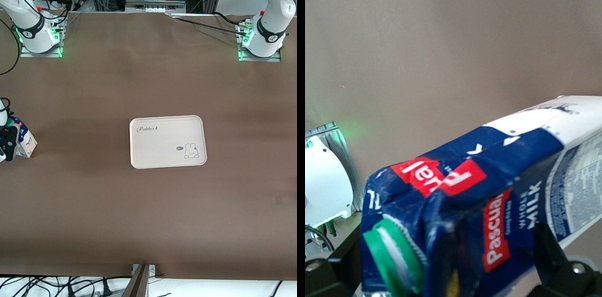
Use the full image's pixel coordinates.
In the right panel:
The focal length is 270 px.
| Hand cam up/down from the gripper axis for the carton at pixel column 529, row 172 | up |
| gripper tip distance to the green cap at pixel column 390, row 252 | 7 centimetres |
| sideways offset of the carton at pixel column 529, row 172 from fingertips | 4 centimetres to the right |
